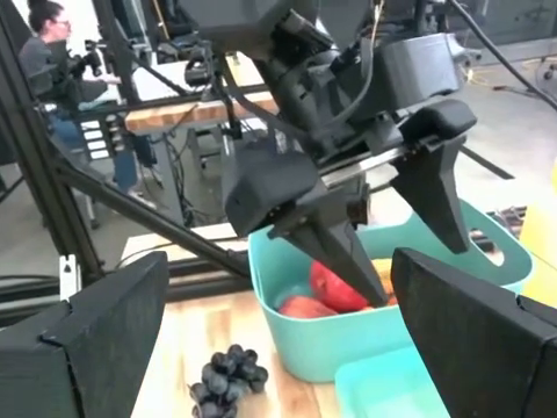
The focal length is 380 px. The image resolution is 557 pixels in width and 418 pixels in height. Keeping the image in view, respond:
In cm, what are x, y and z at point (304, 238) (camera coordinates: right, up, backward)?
(1.6, -1.8, -23.6)

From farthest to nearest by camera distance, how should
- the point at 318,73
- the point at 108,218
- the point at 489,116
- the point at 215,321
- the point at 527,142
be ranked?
the point at 489,116 > the point at 527,142 > the point at 108,218 > the point at 215,321 > the point at 318,73

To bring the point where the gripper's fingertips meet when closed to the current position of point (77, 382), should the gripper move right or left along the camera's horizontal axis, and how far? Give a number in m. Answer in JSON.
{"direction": "left", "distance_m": 0.035}

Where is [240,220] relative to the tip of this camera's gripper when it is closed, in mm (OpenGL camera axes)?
(-25, 12, -110)

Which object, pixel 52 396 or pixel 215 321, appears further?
pixel 215 321

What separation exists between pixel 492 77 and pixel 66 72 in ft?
13.51

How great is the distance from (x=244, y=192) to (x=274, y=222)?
34mm

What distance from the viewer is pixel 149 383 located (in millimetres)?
424

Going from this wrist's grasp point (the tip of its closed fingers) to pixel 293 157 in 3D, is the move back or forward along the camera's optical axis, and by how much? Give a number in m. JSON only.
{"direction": "forward", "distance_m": 0.096}

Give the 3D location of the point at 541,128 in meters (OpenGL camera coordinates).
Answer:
(1.941, 0.598, -2.905)

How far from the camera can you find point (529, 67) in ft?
13.21

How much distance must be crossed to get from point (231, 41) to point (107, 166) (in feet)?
5.05

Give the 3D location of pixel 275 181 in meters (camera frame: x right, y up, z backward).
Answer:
(-0.002, 0.014, -0.195)

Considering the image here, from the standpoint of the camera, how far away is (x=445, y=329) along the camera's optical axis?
8.6 centimetres

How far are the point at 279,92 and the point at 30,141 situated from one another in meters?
0.30

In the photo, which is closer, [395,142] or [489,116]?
[395,142]

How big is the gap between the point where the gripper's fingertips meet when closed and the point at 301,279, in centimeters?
42.0

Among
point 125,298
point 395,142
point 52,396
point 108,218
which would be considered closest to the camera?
point 52,396

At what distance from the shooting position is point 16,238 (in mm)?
2272

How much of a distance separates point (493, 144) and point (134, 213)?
2.88 meters

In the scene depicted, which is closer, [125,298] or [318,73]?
[125,298]

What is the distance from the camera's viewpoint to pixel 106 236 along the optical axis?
2.06m

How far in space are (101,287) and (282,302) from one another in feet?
1.45

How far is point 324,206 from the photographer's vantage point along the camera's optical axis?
0.681 ft

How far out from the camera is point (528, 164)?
2.45 metres

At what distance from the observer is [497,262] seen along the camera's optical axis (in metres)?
0.45

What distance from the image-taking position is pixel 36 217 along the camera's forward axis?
8.165ft
